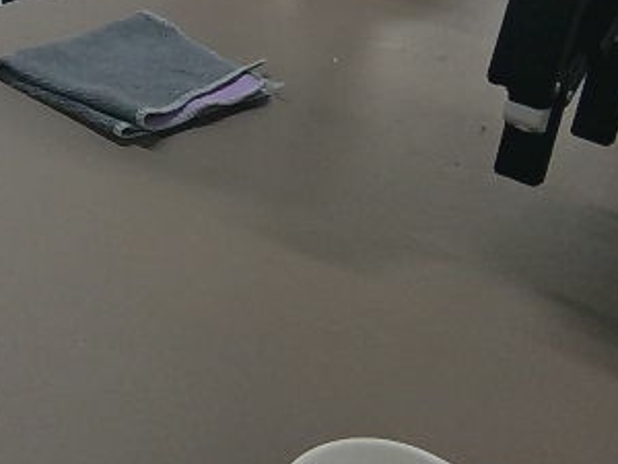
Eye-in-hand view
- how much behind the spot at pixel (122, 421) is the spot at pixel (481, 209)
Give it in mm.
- 159 mm.
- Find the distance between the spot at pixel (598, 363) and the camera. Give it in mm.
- 391 mm.
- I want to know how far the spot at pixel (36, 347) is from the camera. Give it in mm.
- 355 mm.
